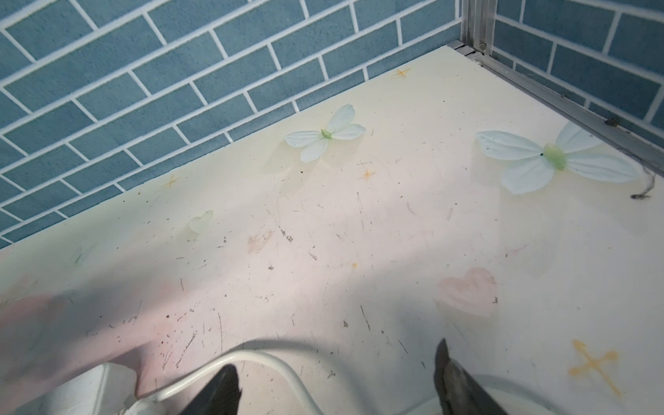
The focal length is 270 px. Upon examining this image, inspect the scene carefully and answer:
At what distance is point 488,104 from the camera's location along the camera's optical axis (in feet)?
1.000

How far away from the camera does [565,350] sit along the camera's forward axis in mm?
147

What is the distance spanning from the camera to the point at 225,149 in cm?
43.4

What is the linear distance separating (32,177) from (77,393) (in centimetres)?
43.5

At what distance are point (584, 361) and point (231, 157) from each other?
42.7cm

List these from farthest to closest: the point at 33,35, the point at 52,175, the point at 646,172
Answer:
1. the point at 52,175
2. the point at 33,35
3. the point at 646,172

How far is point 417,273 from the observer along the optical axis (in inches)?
8.05

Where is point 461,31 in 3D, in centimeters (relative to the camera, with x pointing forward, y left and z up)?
(43.5, -20.6, 25.9)

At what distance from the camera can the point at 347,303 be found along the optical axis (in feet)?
0.678

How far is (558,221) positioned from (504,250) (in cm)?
4.5

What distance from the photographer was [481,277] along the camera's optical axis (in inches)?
7.40

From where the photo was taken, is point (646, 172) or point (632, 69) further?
point (632, 69)

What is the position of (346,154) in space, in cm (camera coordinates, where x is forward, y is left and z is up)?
(32.8, -1.8, 5.9)

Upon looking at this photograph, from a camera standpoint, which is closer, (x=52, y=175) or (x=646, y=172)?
(x=646, y=172)

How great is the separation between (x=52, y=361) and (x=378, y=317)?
0.339m

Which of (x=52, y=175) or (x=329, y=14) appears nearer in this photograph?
(x=329, y=14)

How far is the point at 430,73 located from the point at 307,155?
20.1 cm

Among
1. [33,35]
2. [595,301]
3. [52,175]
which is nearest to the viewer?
[595,301]

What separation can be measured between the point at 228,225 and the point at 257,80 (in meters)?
0.227

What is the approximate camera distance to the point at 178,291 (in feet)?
0.898

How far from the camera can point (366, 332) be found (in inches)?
7.39

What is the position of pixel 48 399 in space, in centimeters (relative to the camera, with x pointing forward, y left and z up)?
(19.9, 21.8, -13.7)

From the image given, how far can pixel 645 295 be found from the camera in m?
0.152
